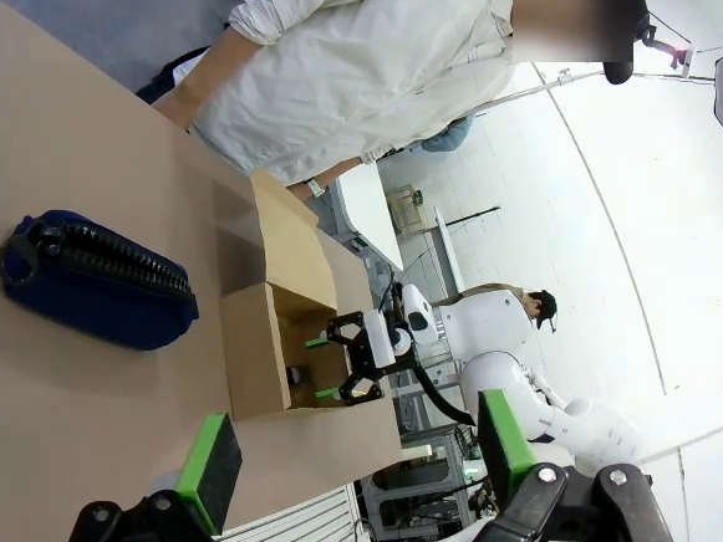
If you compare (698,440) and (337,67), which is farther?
(698,440)

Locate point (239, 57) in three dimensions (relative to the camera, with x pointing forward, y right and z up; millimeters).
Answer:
(682, -203, 361)

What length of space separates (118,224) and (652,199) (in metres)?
4.61

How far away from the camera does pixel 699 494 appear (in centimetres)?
289.0

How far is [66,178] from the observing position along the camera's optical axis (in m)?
0.42

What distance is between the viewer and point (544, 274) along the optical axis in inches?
161.29

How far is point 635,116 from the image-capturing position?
3985mm

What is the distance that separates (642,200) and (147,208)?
4.52 m

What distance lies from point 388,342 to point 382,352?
1.6cm

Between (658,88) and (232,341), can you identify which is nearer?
(232,341)

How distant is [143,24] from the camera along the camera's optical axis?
1.85m

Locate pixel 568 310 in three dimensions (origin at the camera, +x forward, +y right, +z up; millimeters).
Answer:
(3919, 1943, -358)

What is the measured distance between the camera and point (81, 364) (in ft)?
1.25

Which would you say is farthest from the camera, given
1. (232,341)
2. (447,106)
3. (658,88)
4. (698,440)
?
(658,88)

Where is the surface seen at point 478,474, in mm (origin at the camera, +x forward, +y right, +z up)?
(2384, 690, -1182)

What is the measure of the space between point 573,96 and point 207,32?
3827mm

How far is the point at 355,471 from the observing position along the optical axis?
0.88m

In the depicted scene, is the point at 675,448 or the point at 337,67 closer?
the point at 337,67

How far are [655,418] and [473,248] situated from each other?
2456mm

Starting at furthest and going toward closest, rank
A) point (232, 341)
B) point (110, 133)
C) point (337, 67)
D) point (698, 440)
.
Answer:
point (698, 440) > point (337, 67) > point (232, 341) > point (110, 133)

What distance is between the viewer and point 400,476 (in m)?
2.62

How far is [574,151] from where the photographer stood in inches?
166.35

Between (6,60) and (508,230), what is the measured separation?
4407mm
